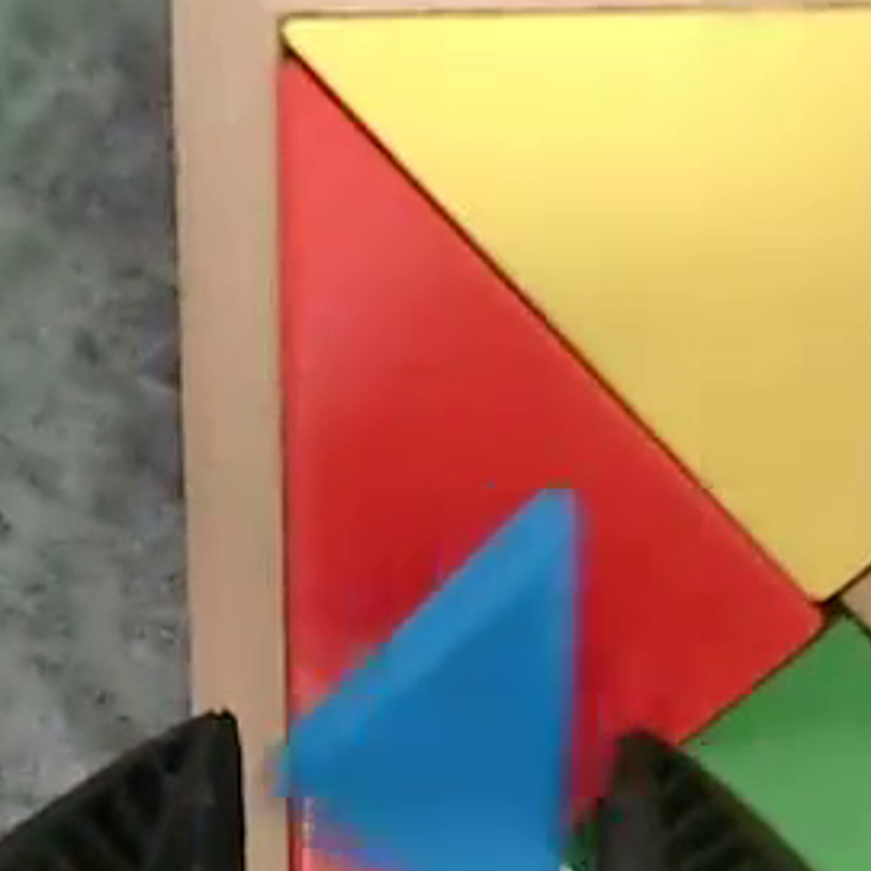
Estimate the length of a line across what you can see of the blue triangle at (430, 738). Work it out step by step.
Actual span: about 2.8 cm
Opposite edges: (292, 732), (571, 746)
Span in the image = sqrt((571 - 292)^2 + (746 - 732)^2) = 279 px
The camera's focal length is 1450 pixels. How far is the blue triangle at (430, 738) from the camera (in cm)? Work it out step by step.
Distance from the camera = focal length * actual span / span in the image = 1450 * 2.8 / 279 = 14.6 cm
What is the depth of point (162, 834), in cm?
11.4
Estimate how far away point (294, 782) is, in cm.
14.7
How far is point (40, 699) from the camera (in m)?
0.16
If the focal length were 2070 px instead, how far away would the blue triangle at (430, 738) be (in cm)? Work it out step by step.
Distance from the camera = focal length * actual span / span in the image = 2070 * 2.8 / 279 = 20.8 cm
